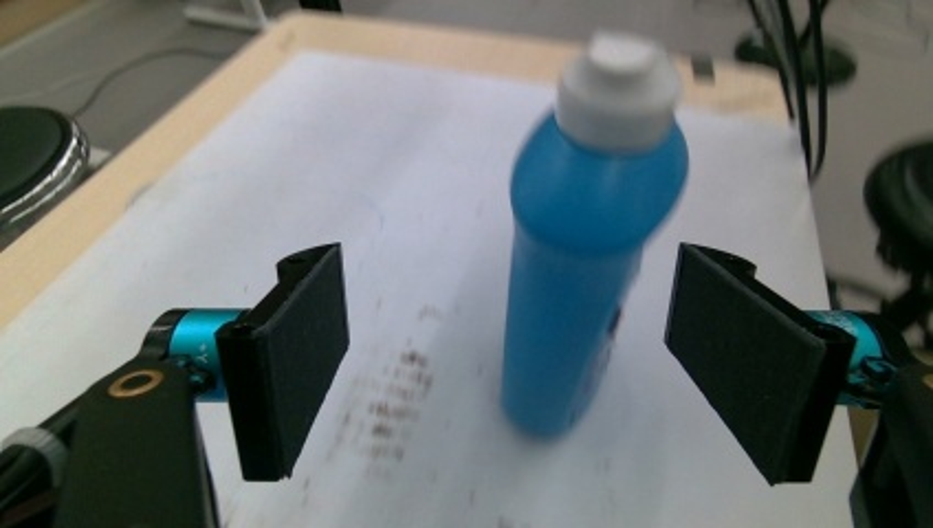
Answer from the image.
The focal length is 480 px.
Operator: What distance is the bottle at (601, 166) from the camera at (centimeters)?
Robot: The camera is 13.4 centimeters from the bottle at (601, 166).
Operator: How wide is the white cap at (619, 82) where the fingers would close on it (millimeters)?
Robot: Close to 30 millimeters.
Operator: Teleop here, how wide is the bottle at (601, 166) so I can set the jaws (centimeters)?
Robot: Close to 4.3 centimeters.
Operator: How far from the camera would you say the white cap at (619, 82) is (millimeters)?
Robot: About 126 millimeters.
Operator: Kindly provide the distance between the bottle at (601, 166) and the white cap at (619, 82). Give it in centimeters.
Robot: Roughly 2.2 centimeters in a straight line.
